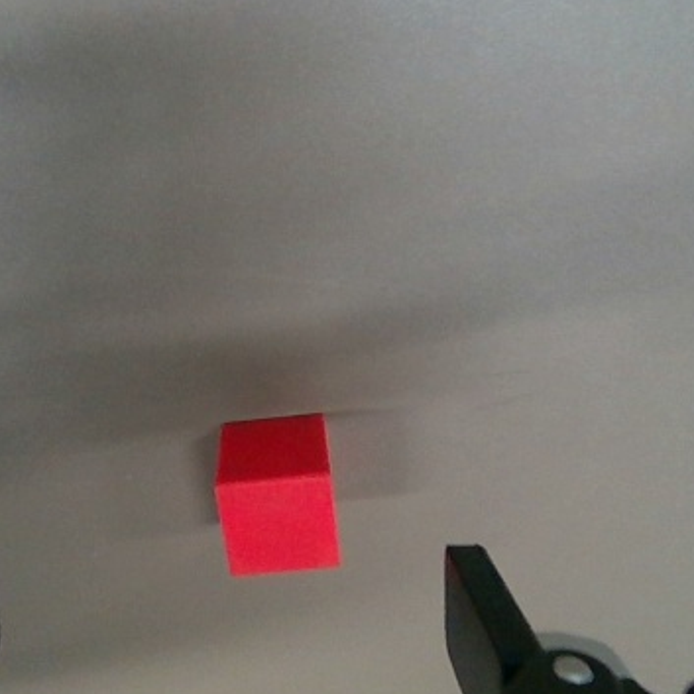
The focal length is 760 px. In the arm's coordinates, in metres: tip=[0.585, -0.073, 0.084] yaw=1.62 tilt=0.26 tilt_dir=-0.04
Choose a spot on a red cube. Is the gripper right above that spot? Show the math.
Red cube: pixel (274, 480)
Going straight down, the gripper lands at: (241, 361)
Error right in the image ≈ 0.011 m
Error up in the image ≈ -0.025 m
Image right, in the arm's axes = (cos(yaw), sin(yaw)) = (cos(1.62), sin(1.62)) = (-0.049, 0.999)
Image up, in the arm's axes = (-sin(yaw), cos(yaw)) = (-0.999, -0.049)
Move = error right × image right + error up × image up = 0.011 × (-0.049, 0.999) + (-0.025) × (-0.999, -0.049) = (0.024, 0.012) m
New position = tip + move = (0.585, -0.073) + (0.024, 0.012) = (0.609, -0.061) m
Distance to move = √(0.024² + 0.012²) = 0.027 m
Lined up (within 0.02 m)? 0.027 ≥ 0.02, so no
